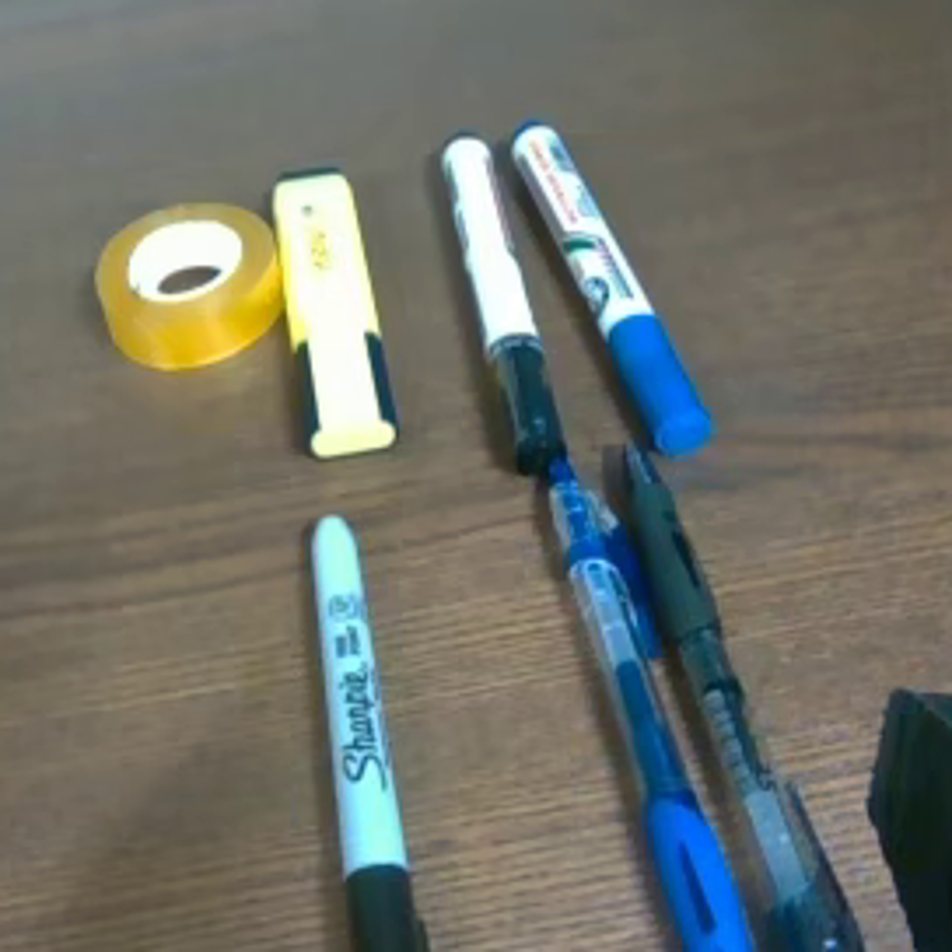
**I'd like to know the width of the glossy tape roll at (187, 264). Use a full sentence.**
The breadth of the glossy tape roll at (187, 264) is about 0.053 m.

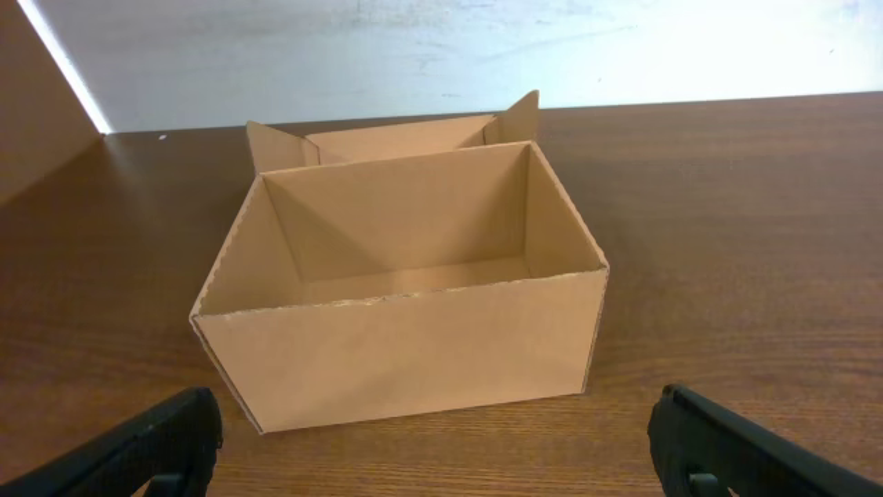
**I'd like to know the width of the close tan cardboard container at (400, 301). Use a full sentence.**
The breadth of the close tan cardboard container at (400, 301) is about 0.195 m.

